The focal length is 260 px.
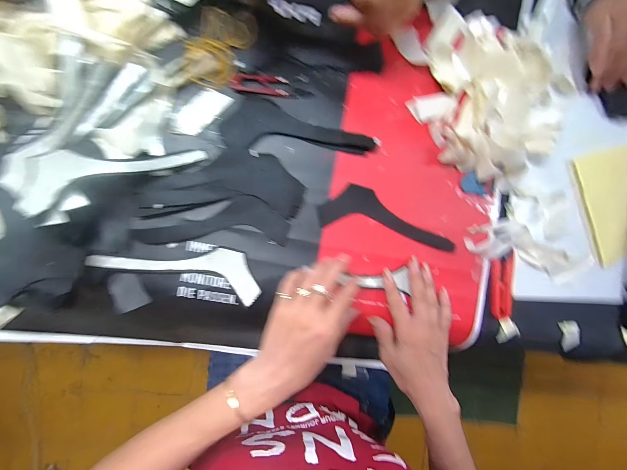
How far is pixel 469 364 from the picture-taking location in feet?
3.92

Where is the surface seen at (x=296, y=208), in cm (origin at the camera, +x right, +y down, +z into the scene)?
(-2.2, -3.4, 33.5)

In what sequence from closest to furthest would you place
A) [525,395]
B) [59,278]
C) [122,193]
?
[59,278]
[122,193]
[525,395]

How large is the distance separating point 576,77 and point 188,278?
0.59 meters

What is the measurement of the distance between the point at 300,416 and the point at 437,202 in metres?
0.32

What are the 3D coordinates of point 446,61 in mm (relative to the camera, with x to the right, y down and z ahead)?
(177, -231, 351)

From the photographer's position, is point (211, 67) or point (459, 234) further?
point (459, 234)

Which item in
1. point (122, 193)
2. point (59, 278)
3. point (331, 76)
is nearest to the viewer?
point (59, 278)

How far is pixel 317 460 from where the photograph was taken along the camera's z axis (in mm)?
245

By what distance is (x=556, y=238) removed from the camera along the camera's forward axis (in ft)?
1.21

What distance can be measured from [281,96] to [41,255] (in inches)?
12.43

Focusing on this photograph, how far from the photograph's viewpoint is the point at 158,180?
31.3 cm

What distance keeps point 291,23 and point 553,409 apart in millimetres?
1696

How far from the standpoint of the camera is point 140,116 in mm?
310

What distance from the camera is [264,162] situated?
32.8 cm

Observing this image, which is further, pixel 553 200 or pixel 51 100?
pixel 553 200

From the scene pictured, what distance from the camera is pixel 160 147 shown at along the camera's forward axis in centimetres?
32.1

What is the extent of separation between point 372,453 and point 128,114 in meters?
0.45

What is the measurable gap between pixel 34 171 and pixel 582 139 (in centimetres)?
69.1

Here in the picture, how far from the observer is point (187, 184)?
316 millimetres

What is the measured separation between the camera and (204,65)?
310mm

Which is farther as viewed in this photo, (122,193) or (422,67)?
(422,67)

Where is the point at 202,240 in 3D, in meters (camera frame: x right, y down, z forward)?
(-0.137, 0.007, 0.325)
